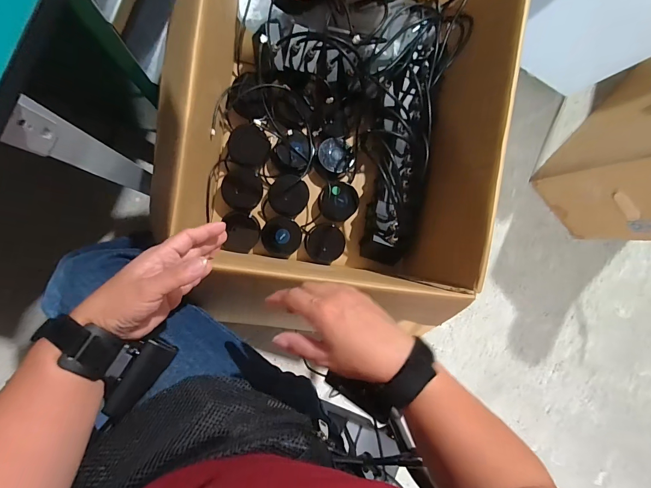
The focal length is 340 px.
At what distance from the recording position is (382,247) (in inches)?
25.37

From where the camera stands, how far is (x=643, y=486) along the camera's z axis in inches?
47.94

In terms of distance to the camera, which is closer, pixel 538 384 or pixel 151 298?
pixel 151 298

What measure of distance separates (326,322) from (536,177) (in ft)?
3.502

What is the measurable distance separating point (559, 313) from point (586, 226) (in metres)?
0.307

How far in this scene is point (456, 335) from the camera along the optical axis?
106.8 cm

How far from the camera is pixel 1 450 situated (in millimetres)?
229

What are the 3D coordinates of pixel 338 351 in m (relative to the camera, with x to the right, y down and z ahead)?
(0.011, 0.091, 0.290)

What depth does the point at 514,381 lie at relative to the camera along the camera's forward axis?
111.9 centimetres

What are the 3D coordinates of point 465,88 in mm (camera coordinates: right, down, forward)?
(222, -247, 542)

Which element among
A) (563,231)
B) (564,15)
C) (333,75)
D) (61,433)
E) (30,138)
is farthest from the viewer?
(563,231)

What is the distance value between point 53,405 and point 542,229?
1.254 m

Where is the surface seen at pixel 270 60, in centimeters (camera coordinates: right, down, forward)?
(-9.1, -30.2, 56.1)

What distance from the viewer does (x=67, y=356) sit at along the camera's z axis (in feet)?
0.857

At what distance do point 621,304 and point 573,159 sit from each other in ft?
1.865

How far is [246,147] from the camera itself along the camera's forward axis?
60.2 cm

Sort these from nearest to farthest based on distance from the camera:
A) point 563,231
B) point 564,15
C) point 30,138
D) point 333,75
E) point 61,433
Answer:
1. point 61,433
2. point 30,138
3. point 333,75
4. point 564,15
5. point 563,231

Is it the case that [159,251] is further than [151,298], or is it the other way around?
[159,251]

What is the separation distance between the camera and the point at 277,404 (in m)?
0.353

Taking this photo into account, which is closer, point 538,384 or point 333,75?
point 333,75

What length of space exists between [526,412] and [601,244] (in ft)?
2.026

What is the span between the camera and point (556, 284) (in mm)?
1126

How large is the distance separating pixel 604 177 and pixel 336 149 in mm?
745
